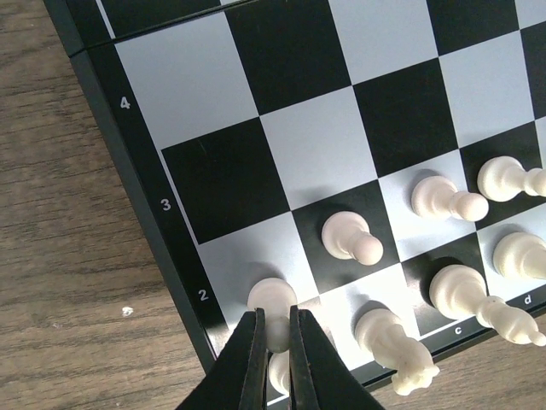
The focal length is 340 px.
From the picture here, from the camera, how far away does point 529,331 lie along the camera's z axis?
91 millimetres

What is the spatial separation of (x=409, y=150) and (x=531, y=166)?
0.166 feet

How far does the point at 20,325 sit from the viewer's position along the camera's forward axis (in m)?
0.116

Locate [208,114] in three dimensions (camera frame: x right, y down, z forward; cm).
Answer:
(-2.1, -2.8, 10.1)

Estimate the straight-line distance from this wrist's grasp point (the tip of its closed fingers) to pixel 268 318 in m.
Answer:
0.004

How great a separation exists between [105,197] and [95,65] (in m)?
0.043

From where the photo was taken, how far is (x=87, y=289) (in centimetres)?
11.8

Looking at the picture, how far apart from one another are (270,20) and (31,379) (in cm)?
14.8

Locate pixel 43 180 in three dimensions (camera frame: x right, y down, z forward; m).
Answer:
(-0.078, -0.009, 0.110)

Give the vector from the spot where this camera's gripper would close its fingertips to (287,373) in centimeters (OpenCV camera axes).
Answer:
(0.3, 2.0, 1.4)

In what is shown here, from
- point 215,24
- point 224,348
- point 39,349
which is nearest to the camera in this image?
point 224,348

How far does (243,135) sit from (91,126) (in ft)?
0.171

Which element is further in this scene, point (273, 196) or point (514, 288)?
point (514, 288)

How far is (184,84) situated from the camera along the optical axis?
98 mm

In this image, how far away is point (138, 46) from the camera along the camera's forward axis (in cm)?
9.5

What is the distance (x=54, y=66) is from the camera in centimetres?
10.6

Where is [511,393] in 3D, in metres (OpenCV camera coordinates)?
(0.113, 0.089, 0.160)

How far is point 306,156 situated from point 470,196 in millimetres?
50

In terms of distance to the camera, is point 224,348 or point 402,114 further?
point 402,114

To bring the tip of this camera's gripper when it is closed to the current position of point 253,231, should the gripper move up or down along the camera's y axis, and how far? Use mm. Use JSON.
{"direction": "up", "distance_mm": 27}

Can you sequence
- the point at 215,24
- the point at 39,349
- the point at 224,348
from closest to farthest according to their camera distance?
the point at 224,348 < the point at 215,24 < the point at 39,349

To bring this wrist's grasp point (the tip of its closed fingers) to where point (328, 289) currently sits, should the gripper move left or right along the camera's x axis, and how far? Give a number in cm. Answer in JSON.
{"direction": "right", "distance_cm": 1.7}

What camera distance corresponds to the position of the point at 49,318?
118 millimetres

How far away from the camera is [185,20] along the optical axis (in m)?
0.096

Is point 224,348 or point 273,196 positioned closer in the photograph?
point 224,348

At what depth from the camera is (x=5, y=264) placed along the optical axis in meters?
0.112

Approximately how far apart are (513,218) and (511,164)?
0.077ft
